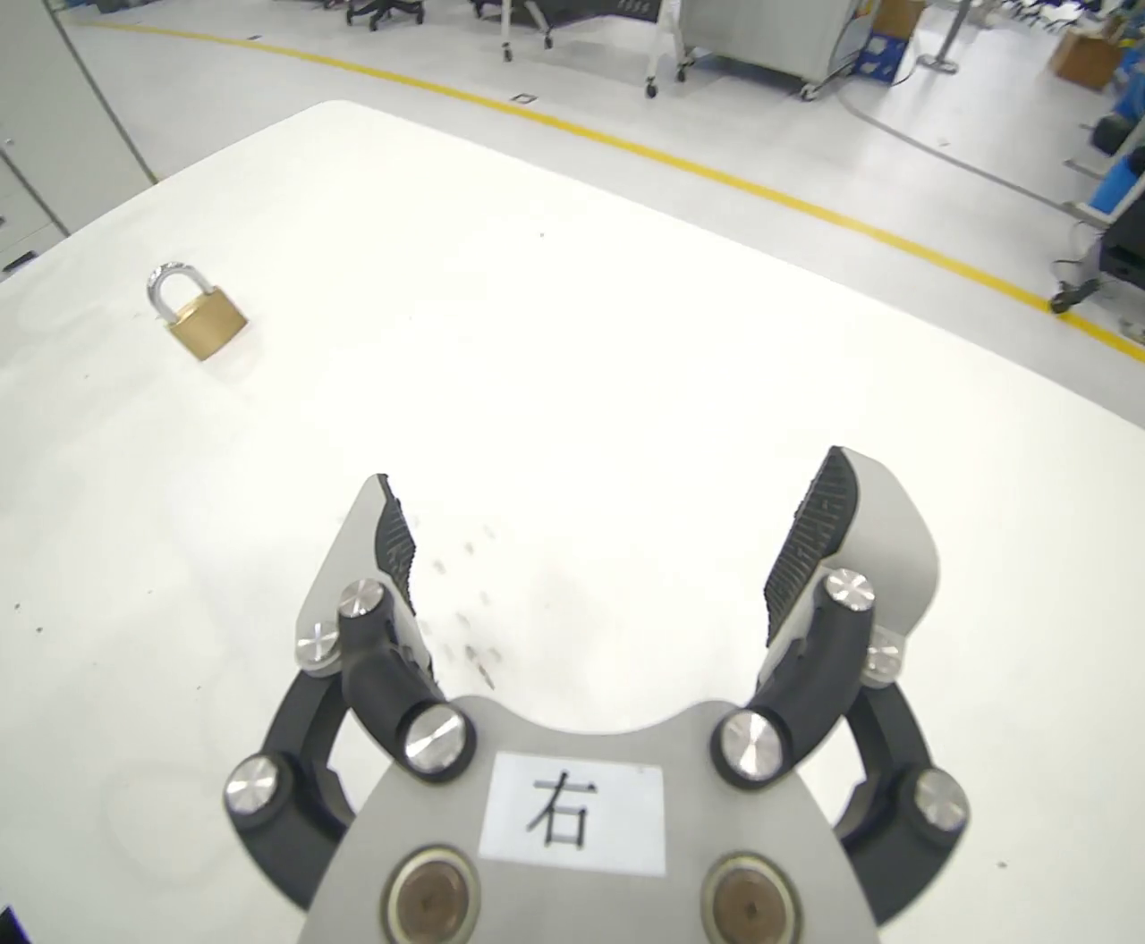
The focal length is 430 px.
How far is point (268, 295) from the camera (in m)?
0.330
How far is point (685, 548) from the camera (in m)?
0.225
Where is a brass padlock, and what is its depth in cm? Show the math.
Position in the image: (208, 319)
Endpoints: (168, 329), (210, 286)
Apparent size = sqrt((210 - 168)^2 + (329 - 286)^2) = 60 px
Physical size ≈ 4.2 cm
Depth = focal length * physical size / apparent size = 430 * 4.2 / 60 = 30.1 cm
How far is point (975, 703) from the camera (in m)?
0.184
